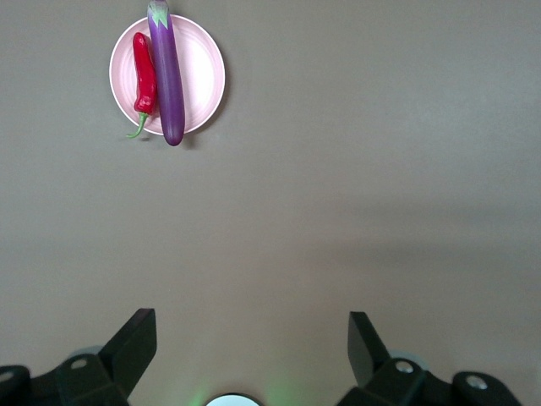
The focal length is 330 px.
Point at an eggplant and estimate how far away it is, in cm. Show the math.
Position in the image: (162, 35)
Edges: (155, 74), (180, 71)
Size in pixels = sqrt((180 - 155)^2 + (74 - 71)^2) = 25 px
Physical size ≈ 3.9 cm
Depth = focal length * physical size / size in pixels = 330 * 3.9 / 25 = 51.5 cm
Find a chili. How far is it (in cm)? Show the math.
Position in the image: (147, 92)
Edges: (141, 131), (146, 37)
Size in pixels = sqrt((146 - 141)^2 + (131 - 37)^2) = 94 px
Physical size ≈ 15.4 cm
Depth = focal length * physical size / size in pixels = 330 * 15.4 / 94 = 54.1 cm
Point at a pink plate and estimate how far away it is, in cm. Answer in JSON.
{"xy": [199, 57], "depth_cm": 56.6}
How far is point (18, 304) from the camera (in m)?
0.65
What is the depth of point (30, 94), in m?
0.58
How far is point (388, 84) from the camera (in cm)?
57.6
